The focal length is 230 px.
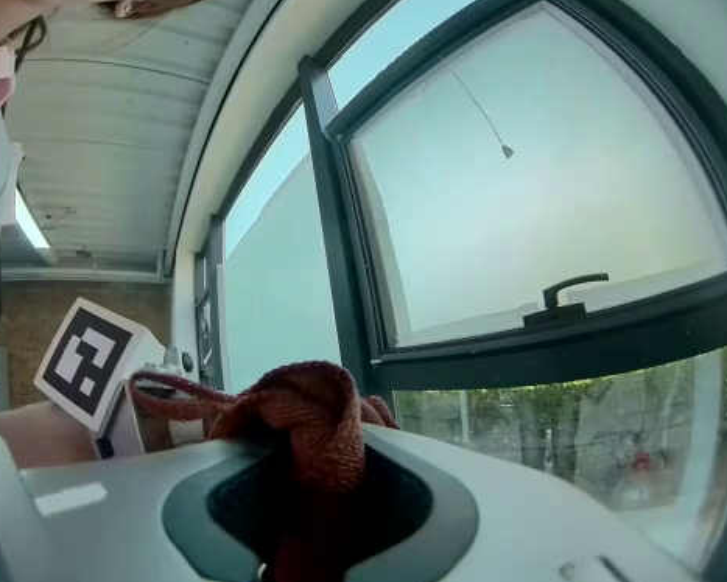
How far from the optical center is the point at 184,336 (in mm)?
2135

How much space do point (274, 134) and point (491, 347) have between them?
4.954 ft

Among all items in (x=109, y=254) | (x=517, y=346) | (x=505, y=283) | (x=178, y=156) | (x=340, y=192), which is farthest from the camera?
(x=109, y=254)

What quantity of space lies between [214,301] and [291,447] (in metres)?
2.104

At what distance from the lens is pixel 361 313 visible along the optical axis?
631 millimetres

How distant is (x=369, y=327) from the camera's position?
0.617 m

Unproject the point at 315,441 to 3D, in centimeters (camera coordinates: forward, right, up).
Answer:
(7.3, -1.6, -5.4)

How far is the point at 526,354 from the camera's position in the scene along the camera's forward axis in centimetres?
38.9

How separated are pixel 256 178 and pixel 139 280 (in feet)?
8.766

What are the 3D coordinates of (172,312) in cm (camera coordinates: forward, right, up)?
(221.5, -226.4, -21.7)

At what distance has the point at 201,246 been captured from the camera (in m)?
2.302

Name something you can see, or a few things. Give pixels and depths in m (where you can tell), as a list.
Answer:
- cloth [302,458]: 0.071 m
- black handle [554,296]

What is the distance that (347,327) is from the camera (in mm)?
625

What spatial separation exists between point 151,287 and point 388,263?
3.557 meters

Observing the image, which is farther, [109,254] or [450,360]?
[109,254]

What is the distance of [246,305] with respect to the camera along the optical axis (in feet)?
4.501

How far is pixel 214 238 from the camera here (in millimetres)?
1858

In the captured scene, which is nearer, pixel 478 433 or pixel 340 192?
pixel 478 433
